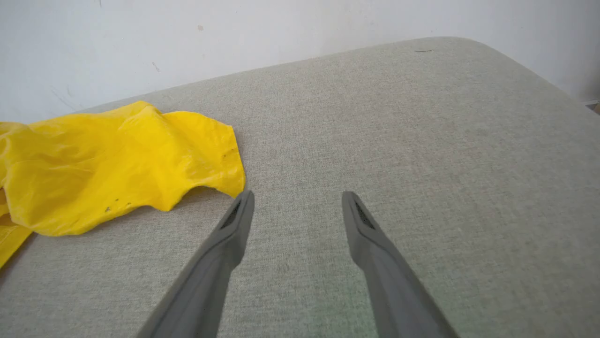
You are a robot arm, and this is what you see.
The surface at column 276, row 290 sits 12 centimetres from the camera.
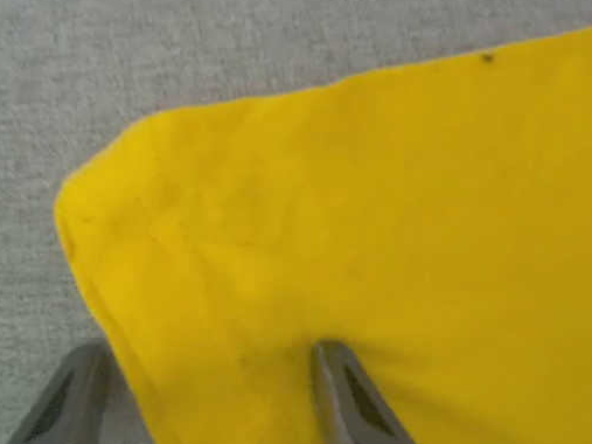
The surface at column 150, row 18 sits 12 centimetres from the camera.
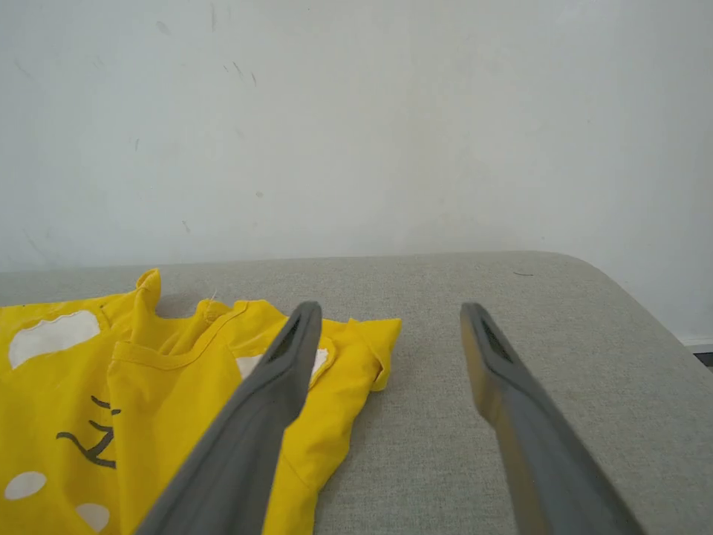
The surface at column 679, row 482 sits 19 centimetres from the camera.
